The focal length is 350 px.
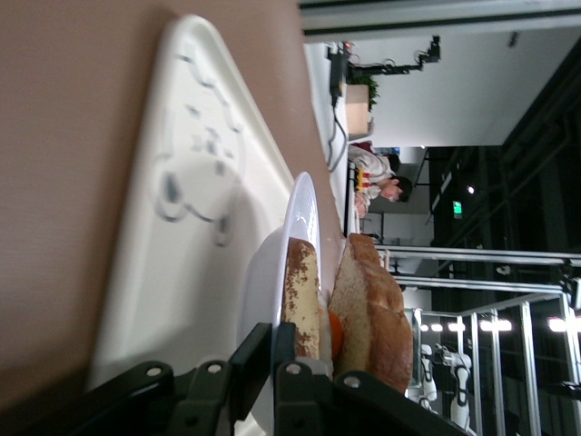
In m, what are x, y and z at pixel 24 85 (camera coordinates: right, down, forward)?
(-0.082, -0.042, 0.107)

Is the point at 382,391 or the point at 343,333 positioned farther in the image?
the point at 343,333

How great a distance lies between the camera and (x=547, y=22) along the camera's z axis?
374 millimetres

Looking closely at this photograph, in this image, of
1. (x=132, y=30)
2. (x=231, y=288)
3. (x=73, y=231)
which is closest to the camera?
(x=73, y=231)

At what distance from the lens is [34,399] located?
4.42 inches

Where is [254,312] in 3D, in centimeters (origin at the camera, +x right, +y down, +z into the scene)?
(-2.0, 4.6, 17.9)

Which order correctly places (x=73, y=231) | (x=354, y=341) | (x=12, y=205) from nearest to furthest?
(x=12, y=205) → (x=73, y=231) → (x=354, y=341)

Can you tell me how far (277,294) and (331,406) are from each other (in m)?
0.068

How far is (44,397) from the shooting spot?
11.5 centimetres

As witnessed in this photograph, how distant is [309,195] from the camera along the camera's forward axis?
267 millimetres

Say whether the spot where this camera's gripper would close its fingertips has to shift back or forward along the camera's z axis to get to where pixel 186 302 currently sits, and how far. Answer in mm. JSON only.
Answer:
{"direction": "forward", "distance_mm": 37}

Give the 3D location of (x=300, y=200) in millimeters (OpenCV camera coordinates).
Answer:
(5, -15, 249)

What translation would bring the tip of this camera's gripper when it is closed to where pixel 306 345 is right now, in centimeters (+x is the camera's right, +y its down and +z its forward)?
(1.7, -0.3, 0.5)

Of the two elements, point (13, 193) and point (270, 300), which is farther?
point (270, 300)

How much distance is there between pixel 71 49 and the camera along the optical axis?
0.123 metres

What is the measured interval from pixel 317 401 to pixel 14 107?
0.409ft

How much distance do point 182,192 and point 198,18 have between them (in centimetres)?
9.1

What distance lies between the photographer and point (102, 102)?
0.138m

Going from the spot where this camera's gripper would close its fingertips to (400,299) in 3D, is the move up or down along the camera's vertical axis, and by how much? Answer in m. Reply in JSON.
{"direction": "up", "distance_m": 0.020}

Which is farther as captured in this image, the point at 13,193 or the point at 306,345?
the point at 306,345

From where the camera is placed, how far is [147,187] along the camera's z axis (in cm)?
16.1

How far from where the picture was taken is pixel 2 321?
0.335ft

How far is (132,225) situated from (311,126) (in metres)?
0.511

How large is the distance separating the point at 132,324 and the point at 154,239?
0.040 m

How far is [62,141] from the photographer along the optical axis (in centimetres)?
12.0

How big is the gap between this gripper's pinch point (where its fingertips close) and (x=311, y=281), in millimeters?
46
